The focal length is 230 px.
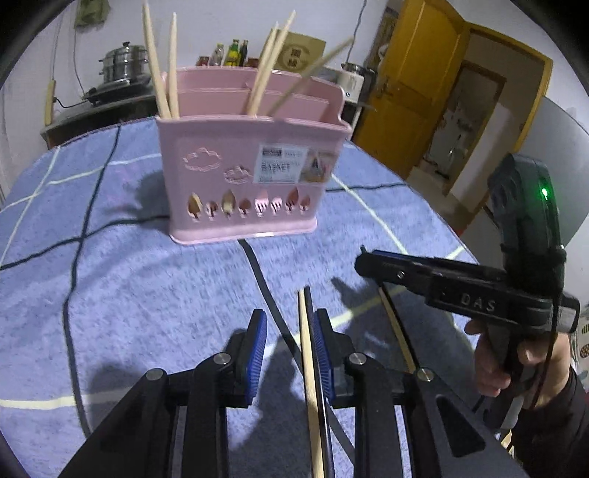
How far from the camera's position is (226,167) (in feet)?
0.481

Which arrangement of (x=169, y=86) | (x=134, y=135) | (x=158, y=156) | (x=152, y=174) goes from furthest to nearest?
(x=134, y=135) → (x=158, y=156) → (x=152, y=174) → (x=169, y=86)

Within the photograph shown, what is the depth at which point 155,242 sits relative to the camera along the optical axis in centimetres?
17.2

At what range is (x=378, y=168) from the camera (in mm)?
387

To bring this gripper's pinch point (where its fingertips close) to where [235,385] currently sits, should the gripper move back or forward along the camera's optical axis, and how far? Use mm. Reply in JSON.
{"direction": "back", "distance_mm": 62}

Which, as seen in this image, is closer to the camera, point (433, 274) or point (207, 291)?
point (433, 274)

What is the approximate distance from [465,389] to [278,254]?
227 millimetres

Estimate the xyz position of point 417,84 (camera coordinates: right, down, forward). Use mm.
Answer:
(895, -1237, 1065)

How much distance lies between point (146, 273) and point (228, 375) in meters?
0.123

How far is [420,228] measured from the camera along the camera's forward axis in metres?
0.283

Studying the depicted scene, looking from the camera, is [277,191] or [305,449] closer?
[305,449]

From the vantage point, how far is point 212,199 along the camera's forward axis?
16.4 centimetres

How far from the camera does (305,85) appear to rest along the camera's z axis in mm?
185

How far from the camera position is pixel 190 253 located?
17.4 cm

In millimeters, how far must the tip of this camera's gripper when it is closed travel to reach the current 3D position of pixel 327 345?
45

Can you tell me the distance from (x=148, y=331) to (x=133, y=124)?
430 millimetres

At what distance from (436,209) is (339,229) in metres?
2.408

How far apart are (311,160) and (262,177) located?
0.040 metres

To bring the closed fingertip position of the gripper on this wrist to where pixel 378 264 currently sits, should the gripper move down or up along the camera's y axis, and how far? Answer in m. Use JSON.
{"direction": "up", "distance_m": 0.029}

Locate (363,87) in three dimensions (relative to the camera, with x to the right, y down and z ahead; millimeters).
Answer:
(407, -975, 980)

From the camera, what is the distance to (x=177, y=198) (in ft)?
0.500

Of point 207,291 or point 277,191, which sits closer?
point 207,291

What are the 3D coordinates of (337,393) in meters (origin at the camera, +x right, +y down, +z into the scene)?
(0.015, 0.046, 0.066)

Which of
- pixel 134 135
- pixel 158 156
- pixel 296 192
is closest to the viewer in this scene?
pixel 296 192

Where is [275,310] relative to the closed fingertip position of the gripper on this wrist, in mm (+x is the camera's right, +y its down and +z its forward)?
(-12, 4, 31)

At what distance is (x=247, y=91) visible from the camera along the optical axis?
0.463 feet

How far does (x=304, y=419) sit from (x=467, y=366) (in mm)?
176
